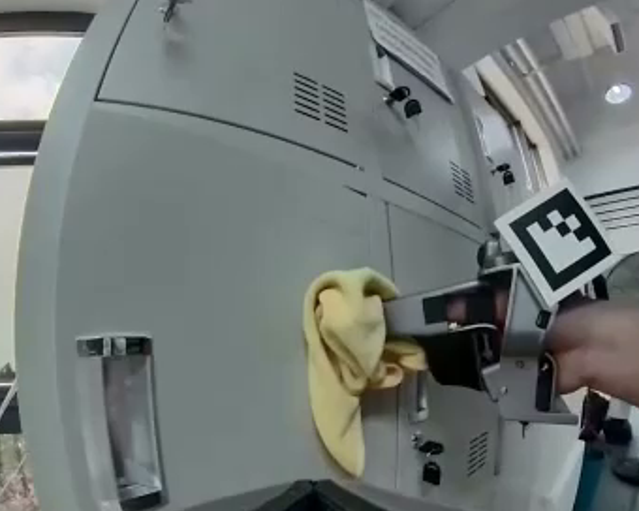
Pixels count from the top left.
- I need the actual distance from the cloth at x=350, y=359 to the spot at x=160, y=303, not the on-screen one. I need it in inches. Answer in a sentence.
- The spot at x=160, y=303 lies at a distance from the cloth at x=350, y=359 of about 5.4 in.
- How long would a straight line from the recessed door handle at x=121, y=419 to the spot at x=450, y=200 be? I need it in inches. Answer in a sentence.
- The estimated distance from the spot at x=450, y=200 to the recessed door handle at x=121, y=419 is 18.9 in.
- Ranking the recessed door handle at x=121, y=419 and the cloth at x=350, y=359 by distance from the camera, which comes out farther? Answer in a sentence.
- Of the recessed door handle at x=121, y=419 and the cloth at x=350, y=359, the one with the larger depth is the cloth.
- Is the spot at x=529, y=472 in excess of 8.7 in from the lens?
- yes
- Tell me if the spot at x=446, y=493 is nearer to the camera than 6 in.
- no
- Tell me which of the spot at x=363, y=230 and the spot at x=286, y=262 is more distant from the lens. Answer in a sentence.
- Between the spot at x=363, y=230 and the spot at x=286, y=262, the object deeper in the scene is the spot at x=363, y=230.
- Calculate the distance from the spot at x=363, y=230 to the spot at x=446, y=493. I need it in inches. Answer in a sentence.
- Measured in 3D, the distance from the spot at x=363, y=230 to the spot at x=446, y=493 is 14.7 in.
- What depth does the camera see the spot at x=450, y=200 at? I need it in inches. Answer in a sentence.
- From where the picture was taken, the spot at x=450, y=200 is about 17.2 in away.
